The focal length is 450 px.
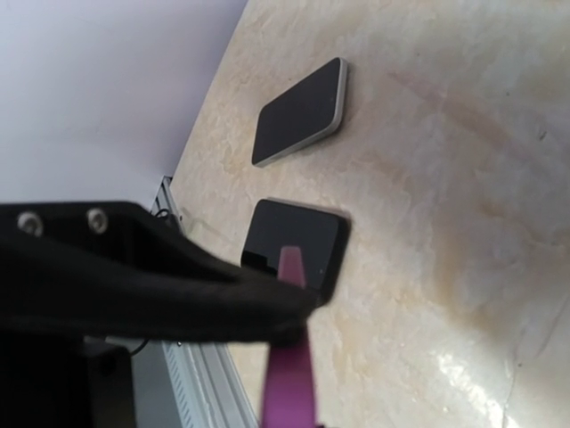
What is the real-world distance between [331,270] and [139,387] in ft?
1.49

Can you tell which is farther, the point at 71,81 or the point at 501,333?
the point at 71,81

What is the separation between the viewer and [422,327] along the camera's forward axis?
251 mm

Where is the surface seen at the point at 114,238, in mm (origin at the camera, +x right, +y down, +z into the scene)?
(-43, 6, 114)

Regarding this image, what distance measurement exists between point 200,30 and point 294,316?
704mm

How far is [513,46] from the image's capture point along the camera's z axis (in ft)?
0.78

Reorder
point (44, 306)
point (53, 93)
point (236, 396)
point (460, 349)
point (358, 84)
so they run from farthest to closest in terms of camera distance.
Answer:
1. point (53, 93)
2. point (236, 396)
3. point (358, 84)
4. point (460, 349)
5. point (44, 306)

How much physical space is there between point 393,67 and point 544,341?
8.78 inches

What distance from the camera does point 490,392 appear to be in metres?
0.20

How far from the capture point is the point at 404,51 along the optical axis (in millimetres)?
321

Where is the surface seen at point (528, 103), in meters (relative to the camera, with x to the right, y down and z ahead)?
(0.133, -0.059, 0.223)

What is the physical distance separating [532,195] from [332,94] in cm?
20.0

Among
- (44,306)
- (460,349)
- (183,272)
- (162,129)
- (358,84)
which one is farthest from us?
(162,129)

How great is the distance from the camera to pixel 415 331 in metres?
0.25

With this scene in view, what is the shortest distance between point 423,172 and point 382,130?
5.8 cm

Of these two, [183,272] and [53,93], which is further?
[53,93]

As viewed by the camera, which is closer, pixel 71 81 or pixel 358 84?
pixel 358 84

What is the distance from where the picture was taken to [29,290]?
74 millimetres

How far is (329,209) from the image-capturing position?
1.162 feet

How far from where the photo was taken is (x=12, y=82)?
61.6cm

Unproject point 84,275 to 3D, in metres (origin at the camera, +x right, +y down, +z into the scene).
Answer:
(-0.034, 0.011, 0.074)

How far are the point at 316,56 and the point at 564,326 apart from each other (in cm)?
33.6

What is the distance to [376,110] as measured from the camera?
0.33 m
